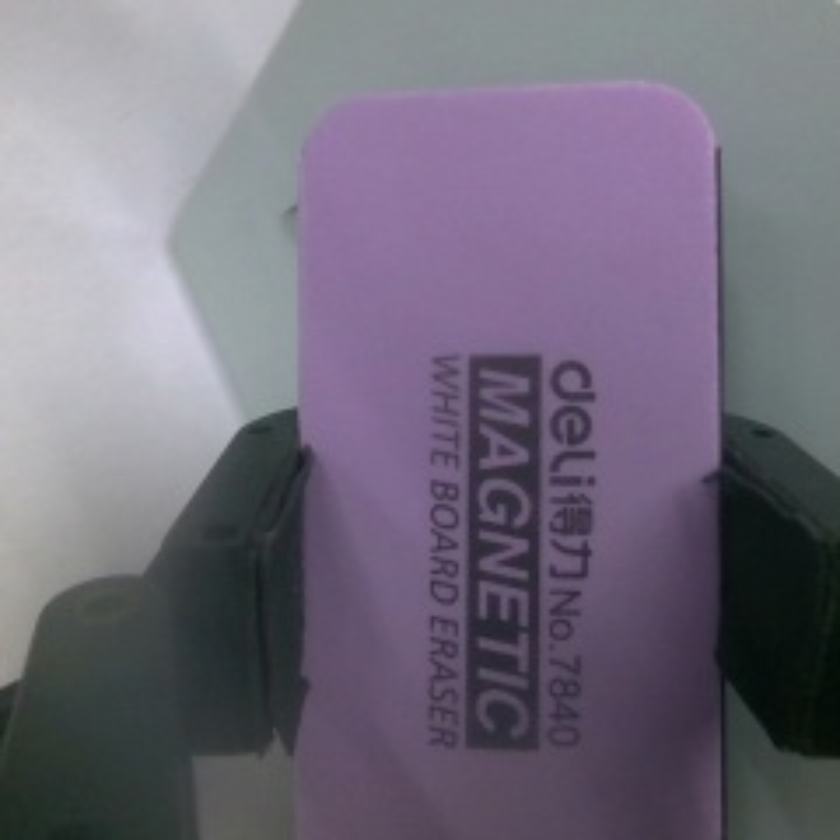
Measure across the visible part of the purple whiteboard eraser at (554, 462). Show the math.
True size ≈ 4.5 cm
Endpoints: (316, 462), (719, 462)
Size in pixels = 719 - 316 = 403 px
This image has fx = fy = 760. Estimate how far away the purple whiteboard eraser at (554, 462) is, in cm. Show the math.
Distance from the camera = focal length · true size / size in pixels = 760 · 4.5 / 403 = 8.5 cm
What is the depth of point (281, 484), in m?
0.082
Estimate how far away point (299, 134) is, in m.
0.169
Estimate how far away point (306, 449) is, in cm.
9.0
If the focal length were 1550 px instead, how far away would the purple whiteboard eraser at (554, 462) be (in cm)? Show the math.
Distance from the camera = focal length · true size / size in pixels = 1550 · 4.5 / 403 = 17.3 cm
